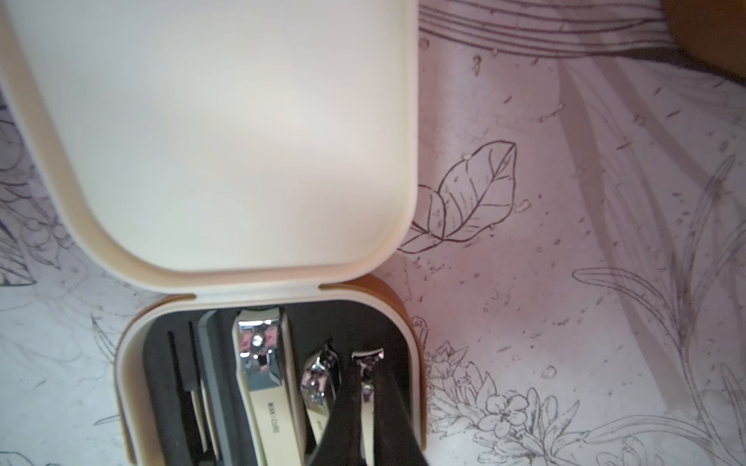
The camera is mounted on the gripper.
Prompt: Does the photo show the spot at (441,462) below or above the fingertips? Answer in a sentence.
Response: In the photo, the spot at (441,462) is below the fingertips.

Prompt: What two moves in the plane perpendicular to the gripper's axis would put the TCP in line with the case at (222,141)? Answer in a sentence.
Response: It's 4.2 cm to the left and 7.5 cm up in the gripper's frame.

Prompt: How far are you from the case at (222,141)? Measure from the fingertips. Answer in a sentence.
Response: From the end effector fingertips to the case at (222,141) it is 8.7 cm.

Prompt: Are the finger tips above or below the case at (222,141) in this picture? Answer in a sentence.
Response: In the picture, the finger tips are below the case at (222,141).

